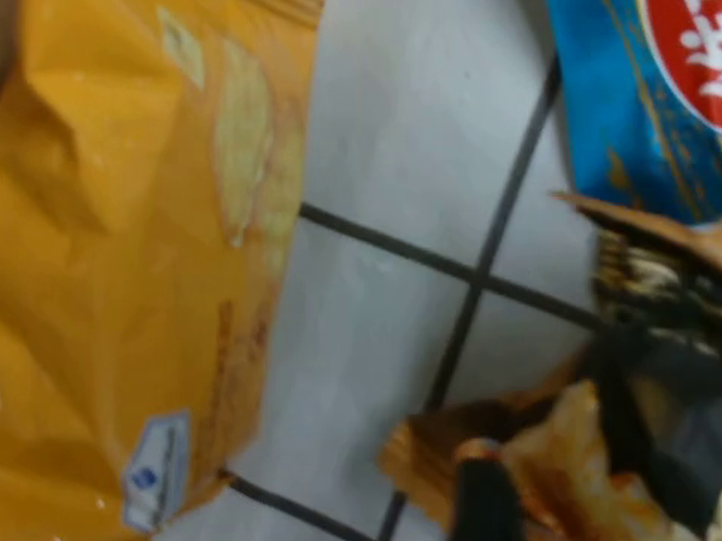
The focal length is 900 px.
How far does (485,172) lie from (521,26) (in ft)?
0.091

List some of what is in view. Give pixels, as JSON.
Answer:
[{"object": "snack", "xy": [683, 431]}]

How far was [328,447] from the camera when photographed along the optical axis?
188 mm

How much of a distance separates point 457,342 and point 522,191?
0.033 meters

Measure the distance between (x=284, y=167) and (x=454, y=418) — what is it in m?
0.059

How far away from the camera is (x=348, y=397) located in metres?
0.186

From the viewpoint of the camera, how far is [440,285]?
0.180m

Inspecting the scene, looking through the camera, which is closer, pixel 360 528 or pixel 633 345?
pixel 633 345

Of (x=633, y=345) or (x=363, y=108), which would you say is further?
(x=363, y=108)

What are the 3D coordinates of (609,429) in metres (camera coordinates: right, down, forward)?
(0.037, 0.024, 0.132)

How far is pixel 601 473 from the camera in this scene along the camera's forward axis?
13.3 cm

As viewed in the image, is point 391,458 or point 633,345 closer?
point 633,345

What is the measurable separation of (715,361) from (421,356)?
0.213 ft

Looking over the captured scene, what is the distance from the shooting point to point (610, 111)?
163 millimetres

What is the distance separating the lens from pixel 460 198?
178 millimetres

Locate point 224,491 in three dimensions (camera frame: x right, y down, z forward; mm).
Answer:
(-30, 48, 196)

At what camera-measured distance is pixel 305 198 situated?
0.189 meters

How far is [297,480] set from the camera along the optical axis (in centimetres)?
19.1
